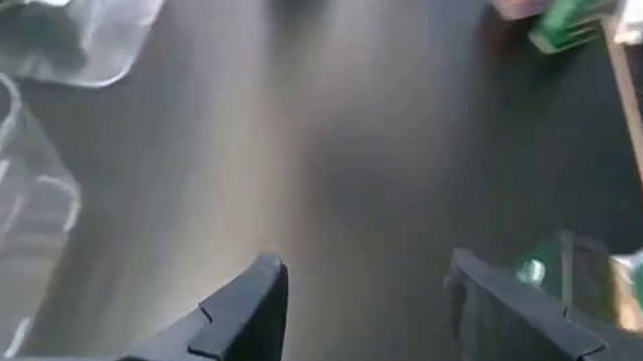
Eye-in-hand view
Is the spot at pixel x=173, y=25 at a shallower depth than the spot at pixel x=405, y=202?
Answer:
No
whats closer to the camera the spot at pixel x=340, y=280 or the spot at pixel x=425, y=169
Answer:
The spot at pixel x=340, y=280
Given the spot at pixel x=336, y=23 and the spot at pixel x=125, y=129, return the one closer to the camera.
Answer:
The spot at pixel x=125, y=129
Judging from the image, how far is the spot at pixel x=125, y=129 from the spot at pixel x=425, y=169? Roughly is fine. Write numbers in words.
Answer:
Twenty-five centimetres
